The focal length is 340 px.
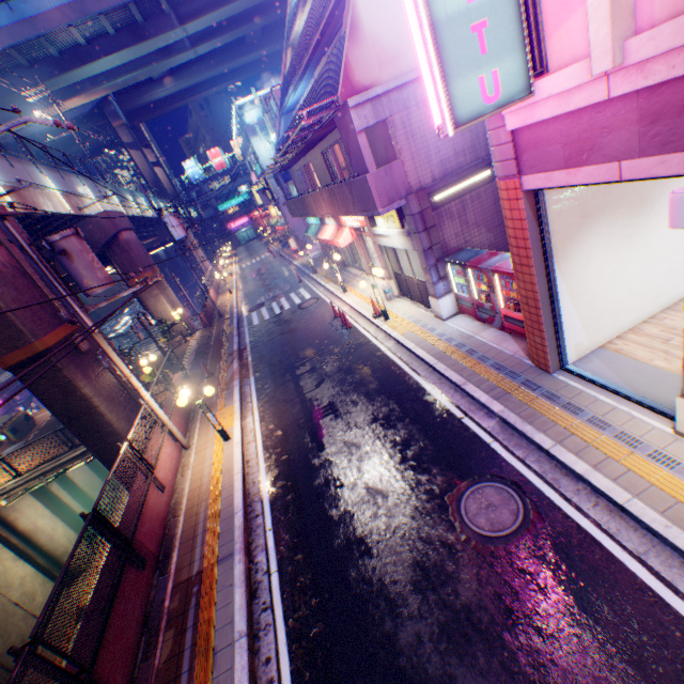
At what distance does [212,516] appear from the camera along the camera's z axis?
841 cm

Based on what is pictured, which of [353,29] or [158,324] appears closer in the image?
[353,29]

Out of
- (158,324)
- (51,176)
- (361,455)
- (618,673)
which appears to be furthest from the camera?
(158,324)

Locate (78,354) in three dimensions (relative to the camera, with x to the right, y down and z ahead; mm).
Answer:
(-8810, 411, 11438)

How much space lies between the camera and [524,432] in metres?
6.96

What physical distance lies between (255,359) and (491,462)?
40.1 ft

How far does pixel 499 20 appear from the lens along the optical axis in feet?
14.3

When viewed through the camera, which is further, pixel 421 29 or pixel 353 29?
pixel 353 29

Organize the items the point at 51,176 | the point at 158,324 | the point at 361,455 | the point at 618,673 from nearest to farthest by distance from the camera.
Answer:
the point at 618,673, the point at 361,455, the point at 51,176, the point at 158,324

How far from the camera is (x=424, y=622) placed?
5102 mm

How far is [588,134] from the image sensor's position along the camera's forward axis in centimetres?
474

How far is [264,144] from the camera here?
112ft

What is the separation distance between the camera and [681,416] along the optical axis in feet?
18.1

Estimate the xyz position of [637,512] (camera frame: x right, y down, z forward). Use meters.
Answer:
(4.35, 2.51, 5.04)

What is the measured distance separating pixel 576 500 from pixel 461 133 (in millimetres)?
10039

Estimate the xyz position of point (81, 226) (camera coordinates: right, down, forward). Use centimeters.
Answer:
(-1558, -694, 2047)

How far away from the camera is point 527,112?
528cm

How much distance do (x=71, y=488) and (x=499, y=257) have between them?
2466cm

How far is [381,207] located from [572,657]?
1020 centimetres

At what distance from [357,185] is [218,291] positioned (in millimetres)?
28860

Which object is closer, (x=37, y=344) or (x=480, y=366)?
(x=480, y=366)

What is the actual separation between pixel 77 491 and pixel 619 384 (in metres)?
25.8

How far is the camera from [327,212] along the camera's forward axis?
52.0 feet
